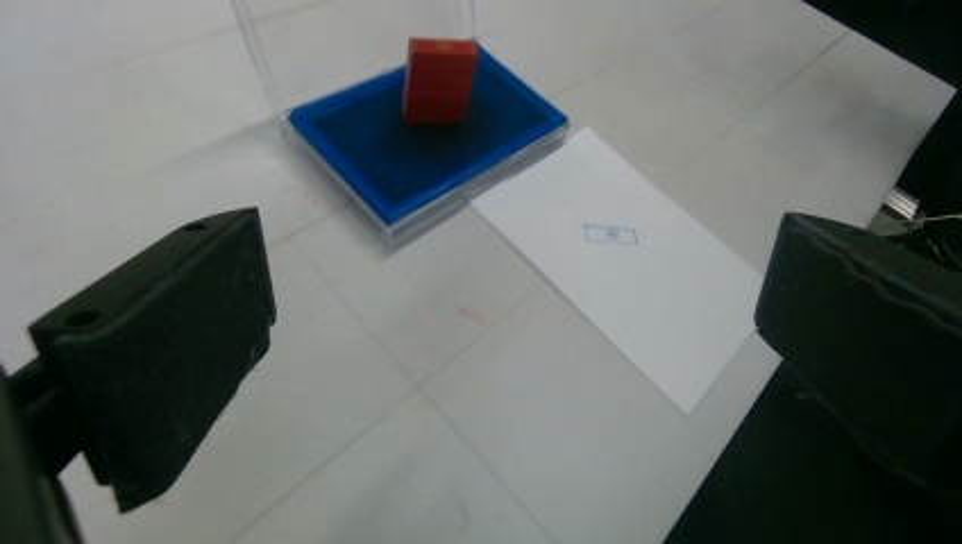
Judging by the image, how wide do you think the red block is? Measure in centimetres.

3.2 cm

